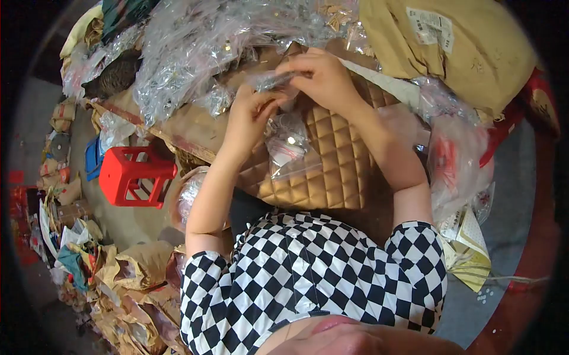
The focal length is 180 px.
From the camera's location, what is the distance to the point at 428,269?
0.568 feet

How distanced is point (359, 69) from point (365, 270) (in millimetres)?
488

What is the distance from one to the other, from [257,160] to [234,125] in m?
0.174

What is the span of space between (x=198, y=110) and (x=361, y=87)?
0.450 metres

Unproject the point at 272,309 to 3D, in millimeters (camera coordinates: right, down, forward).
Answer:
(-20, 171, 198)

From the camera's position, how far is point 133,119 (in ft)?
1.572

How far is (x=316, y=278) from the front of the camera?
242 mm

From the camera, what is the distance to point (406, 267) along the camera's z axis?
0.649ft

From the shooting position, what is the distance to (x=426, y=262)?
18.3 cm

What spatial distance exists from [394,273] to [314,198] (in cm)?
25.2

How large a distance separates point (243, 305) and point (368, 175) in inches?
14.97

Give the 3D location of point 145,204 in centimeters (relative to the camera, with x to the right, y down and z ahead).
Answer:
(-106.5, 16.8, 105.0)

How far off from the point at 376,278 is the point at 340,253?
75 millimetres

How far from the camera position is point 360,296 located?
19.5 cm

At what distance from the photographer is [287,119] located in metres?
0.402

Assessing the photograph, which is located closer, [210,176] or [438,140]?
[210,176]

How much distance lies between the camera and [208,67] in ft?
1.209

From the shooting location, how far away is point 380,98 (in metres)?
0.401

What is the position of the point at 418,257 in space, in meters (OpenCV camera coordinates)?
(0.189, 0.110, 0.196)
